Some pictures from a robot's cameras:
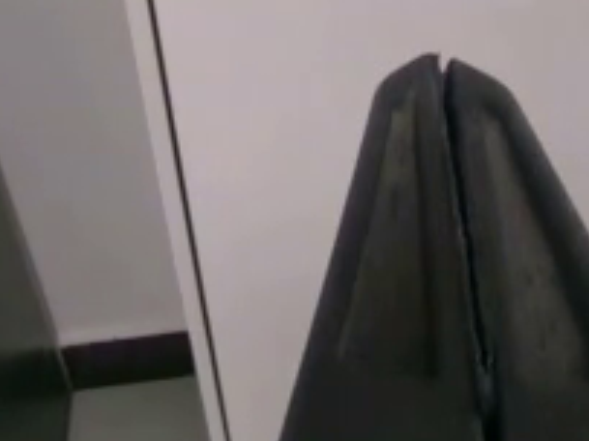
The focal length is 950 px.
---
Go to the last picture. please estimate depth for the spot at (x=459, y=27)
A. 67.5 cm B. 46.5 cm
B.
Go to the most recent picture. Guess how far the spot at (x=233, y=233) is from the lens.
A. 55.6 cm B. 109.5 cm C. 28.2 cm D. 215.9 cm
A.
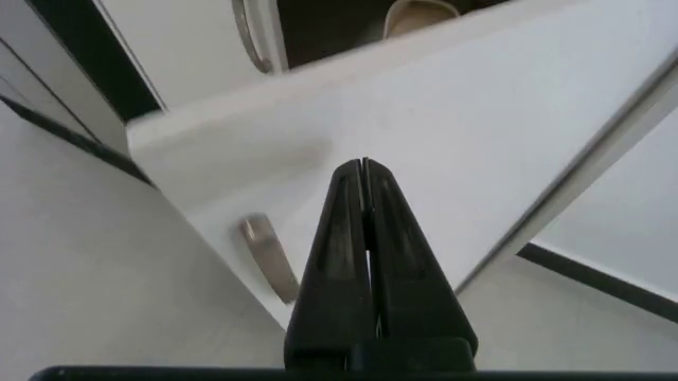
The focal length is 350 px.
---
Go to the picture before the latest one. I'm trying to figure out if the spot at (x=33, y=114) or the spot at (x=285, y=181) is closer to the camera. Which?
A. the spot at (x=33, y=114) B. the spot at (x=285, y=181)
B.
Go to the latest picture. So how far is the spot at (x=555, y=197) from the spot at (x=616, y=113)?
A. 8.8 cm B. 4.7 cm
A.
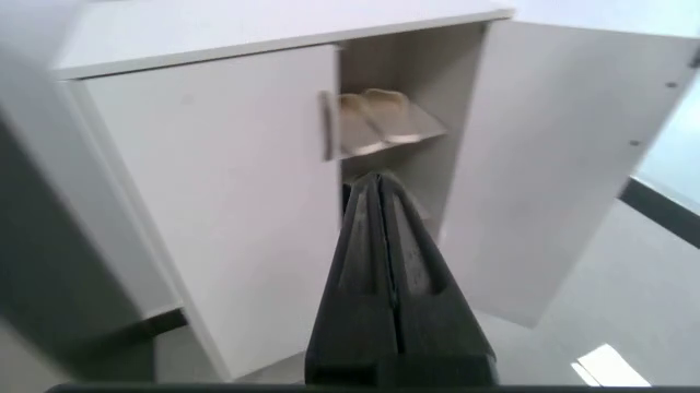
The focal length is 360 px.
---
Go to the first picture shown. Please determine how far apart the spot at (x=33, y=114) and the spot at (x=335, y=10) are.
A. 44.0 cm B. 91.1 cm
A.
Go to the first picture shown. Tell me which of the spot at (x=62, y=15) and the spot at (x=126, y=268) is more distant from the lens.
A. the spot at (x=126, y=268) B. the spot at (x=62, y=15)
A.
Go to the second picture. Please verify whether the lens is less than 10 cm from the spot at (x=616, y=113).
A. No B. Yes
A.
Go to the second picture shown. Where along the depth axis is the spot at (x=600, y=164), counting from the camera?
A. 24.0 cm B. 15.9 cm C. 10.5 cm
A.
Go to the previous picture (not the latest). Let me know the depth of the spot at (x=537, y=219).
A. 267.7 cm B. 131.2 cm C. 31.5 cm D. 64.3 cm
C.
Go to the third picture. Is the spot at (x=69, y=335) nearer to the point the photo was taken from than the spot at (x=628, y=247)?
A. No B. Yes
B.
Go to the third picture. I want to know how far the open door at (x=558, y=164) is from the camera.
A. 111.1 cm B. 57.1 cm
B.
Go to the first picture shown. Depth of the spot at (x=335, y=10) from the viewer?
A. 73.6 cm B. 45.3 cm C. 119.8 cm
B.
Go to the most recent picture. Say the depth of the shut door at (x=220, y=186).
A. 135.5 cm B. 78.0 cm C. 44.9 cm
C.
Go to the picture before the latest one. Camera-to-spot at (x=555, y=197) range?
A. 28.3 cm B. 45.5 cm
A.
